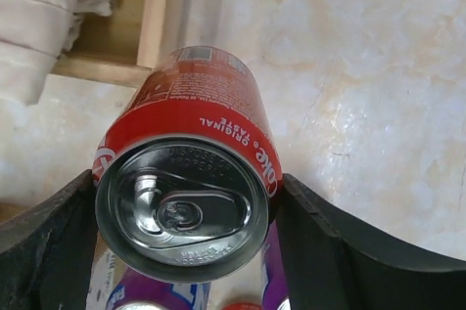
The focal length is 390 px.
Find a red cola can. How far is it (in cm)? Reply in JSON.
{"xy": [186, 171], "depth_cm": 11.2}
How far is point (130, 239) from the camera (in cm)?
12.0
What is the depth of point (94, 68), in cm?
26.2
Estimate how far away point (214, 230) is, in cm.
11.9
